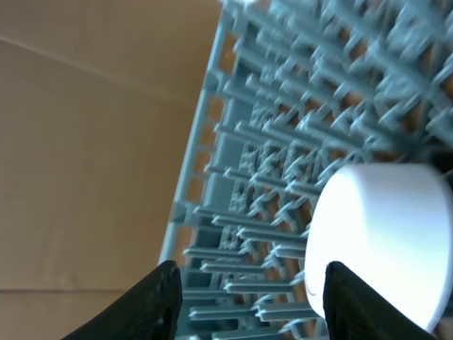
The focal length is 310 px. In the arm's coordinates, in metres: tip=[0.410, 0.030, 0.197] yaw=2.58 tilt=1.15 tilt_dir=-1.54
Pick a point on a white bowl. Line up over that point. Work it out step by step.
White bowl: pixel (382, 231)
Spot straight below the gripper: (395, 287)
Gap right in the picture ~ 0.001 m
Gap up in the picture ~ 0.027 m
Picture right, in the arm's axes = (cos(yaw), sin(yaw)) = (cos(2.58), sin(2.58)) = (-0.846, 0.533)
Picture up, in the arm's axes = (-sin(yaw), cos(yaw)) = (-0.533, -0.846)
Move = gap right * picture right + gap up * picture up = 0.001 * (-0.846, 0.533) + 0.027 * (-0.533, -0.846) = (-0.015, -0.022) m
Goal = tip + move = (0.410, 0.030) + (-0.015, -0.022) = (0.395, 0.008) m
Distance to move = sqrt((-0.015)**2 + (-0.022)**2) = 0.027 m
Lined up before moving (within 0.02 m)? 0.027 >= 0.02, so no
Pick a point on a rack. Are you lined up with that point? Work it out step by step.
Rack: pixel (322, 112)
Spot straight below the gripper: (395, 287)
Gap right in the picture ~ -0.099 m
Gap up in the picture ~ 0.191 m
Picture right, in the arm's axes = (cos(yaw), sin(yaw)) = (cos(2.58), sin(2.58)) = (-0.846, 0.533)
Picture up, in the arm's axes = (-sin(yaw), cos(yaw)) = (-0.533, -0.846)
Move = gap right * picture right + gap up * picture up = -0.099 * (-0.846, 0.533) + 0.191 * (-0.533, -0.846) = (-0.018, -0.214) m
Goal = tip + move = (0.410, 0.030) + (-0.018, -0.214) = (0.392, -0.184) m
Distance to move = sqrt((-0.018)**2 + (-0.214)**2) = 0.215 m
Lined up (within 0.02 m)? 0.215 >= 0.02, so no
